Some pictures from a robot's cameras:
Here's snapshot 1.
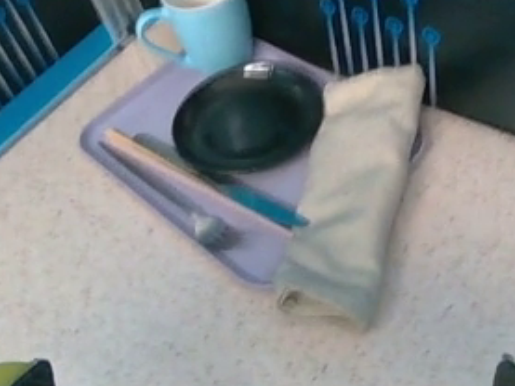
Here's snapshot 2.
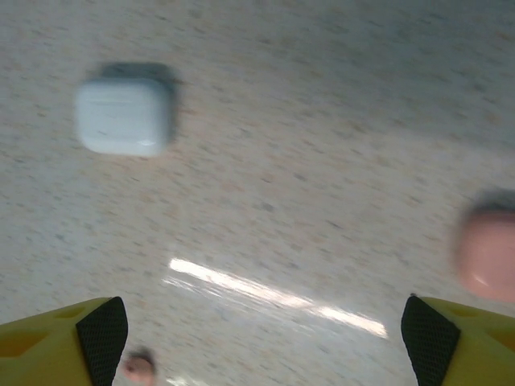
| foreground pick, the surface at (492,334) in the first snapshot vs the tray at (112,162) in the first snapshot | surface at (492,334) in the first snapshot |
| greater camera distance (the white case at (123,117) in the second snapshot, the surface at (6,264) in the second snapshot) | surface at (6,264) in the second snapshot |
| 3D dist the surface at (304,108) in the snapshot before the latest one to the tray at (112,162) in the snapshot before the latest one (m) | 0.199 |
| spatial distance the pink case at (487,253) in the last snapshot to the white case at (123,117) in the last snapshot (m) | 0.200 |
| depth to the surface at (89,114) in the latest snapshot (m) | 0.183 |
